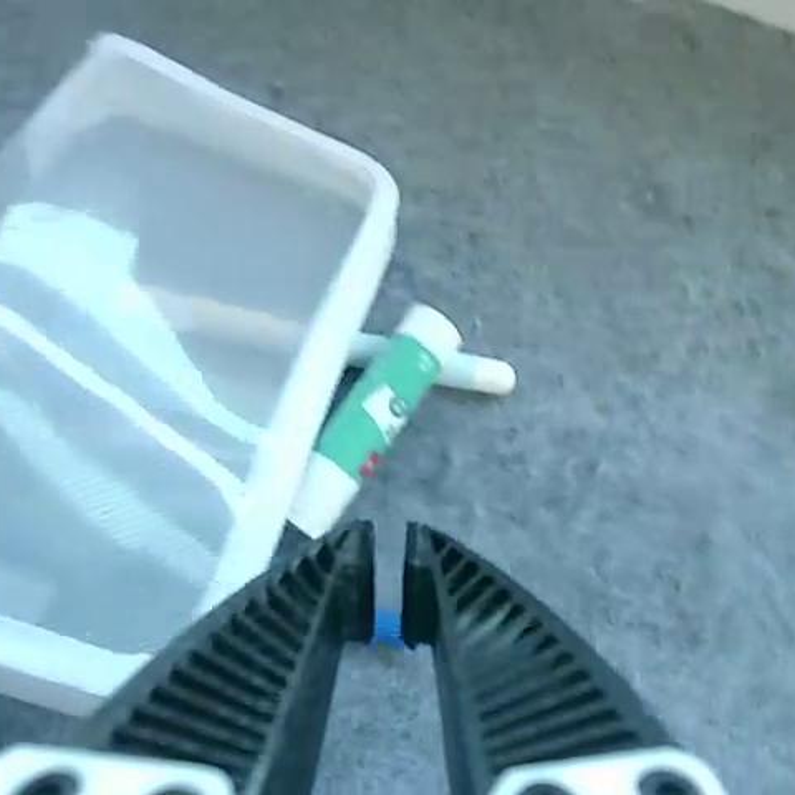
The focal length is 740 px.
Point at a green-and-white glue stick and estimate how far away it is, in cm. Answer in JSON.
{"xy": [358, 434], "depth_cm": 23.0}
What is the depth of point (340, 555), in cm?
11.6
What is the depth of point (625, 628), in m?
0.238
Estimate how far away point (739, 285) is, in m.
0.316
